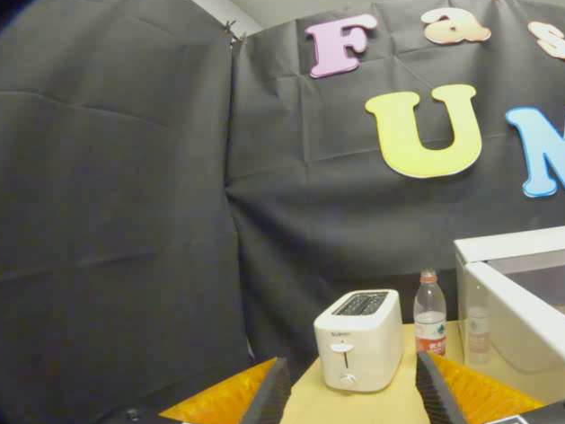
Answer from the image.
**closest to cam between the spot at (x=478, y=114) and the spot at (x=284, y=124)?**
the spot at (x=478, y=114)

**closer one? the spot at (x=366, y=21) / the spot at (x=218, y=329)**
the spot at (x=218, y=329)

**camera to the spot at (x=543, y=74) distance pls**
0.562 metres

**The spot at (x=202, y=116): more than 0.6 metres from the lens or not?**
yep

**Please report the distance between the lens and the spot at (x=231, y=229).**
0.940 metres

